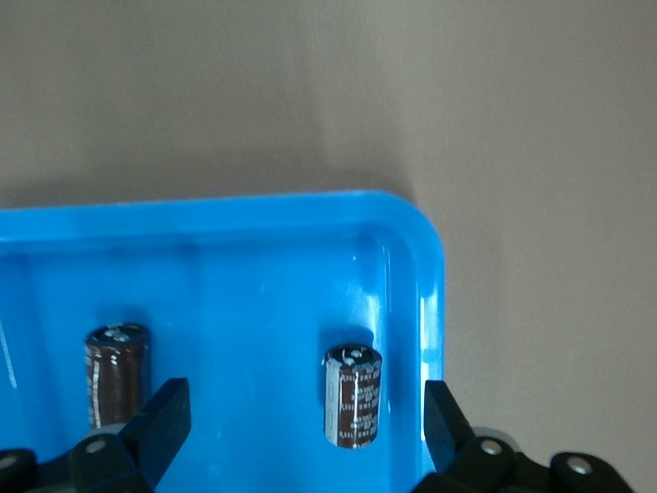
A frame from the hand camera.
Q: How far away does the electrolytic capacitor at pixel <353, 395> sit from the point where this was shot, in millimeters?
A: 195mm
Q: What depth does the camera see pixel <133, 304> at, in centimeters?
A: 21.6cm
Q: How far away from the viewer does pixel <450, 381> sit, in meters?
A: 0.231m
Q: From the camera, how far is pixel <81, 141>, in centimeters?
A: 19.9cm
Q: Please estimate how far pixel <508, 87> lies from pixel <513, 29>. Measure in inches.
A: 1.1in
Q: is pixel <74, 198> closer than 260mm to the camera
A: yes
